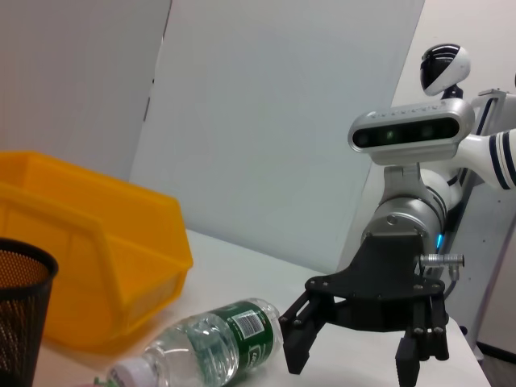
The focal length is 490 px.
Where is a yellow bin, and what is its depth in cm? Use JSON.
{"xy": [89, 267], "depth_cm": 39.0}
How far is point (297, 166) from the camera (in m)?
0.823
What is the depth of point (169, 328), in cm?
39.1
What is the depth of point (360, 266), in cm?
40.5
